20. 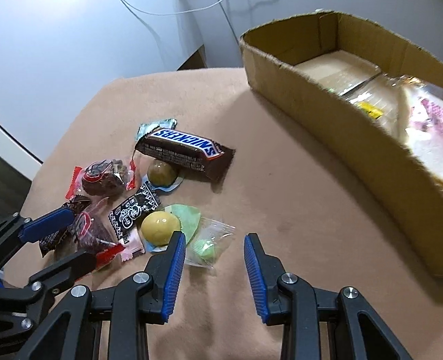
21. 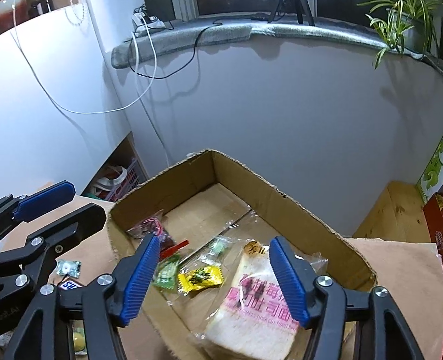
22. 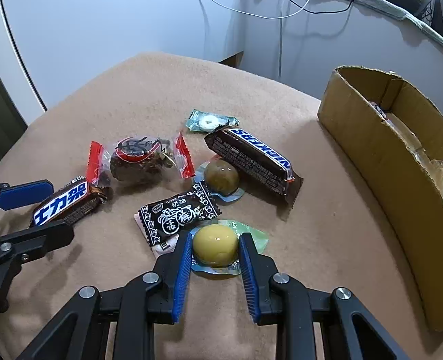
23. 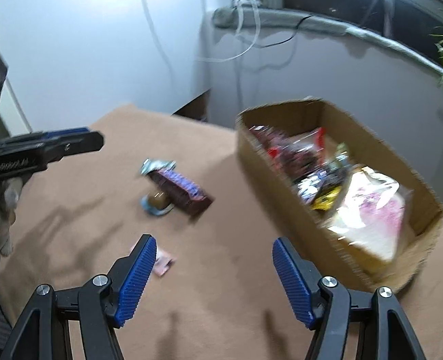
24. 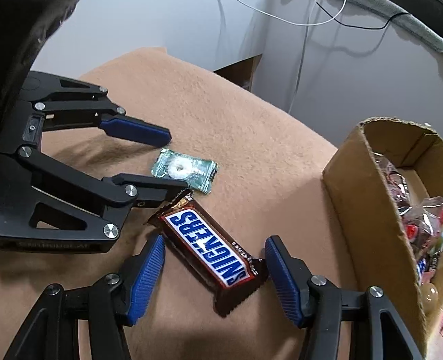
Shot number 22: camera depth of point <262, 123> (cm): 19.6
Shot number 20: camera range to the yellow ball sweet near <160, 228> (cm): 14.0
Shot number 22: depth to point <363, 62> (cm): 41.4
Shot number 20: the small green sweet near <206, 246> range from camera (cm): 13.4
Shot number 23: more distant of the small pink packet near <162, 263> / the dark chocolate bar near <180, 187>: dark chocolate bar
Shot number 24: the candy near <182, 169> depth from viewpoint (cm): 15.0
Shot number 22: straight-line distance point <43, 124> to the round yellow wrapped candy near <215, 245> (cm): 29.2
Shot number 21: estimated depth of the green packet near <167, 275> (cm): 21.4
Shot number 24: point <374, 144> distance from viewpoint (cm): 13.5
